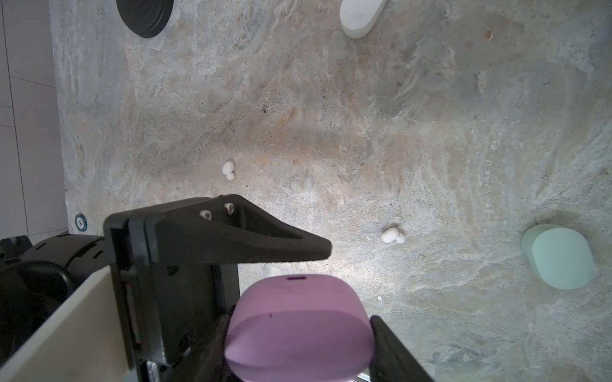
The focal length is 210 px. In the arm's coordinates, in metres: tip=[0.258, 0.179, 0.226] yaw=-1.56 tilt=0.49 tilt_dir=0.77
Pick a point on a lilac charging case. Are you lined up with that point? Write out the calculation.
Lilac charging case: at (298, 317)
Where the gripper would land: (297, 324)
Offset right in the image: about 0.005 m
Offset up in the image: about 0.014 m
Image right, in the arm's axes = (cos(yaw), sin(yaw)) = (cos(-1.56), sin(-1.56)) = (0.011, -1.000)
Image up, in the arm's axes = (-sin(yaw), cos(yaw)) = (1.000, 0.011)
Move = offset right * image right + offset up * image up = 0.005 * (0.011, -1.000) + 0.014 * (1.000, 0.011) = (0.014, -0.005) m
Goal = tip + move = (0.258, 0.179) + (0.014, -0.005) = (0.272, 0.174) m
Length of the move = sqrt(0.014^2 + (-0.005)^2) = 0.015 m
Lined up (within 0.02 m)? 0.015 < 0.02, so yes
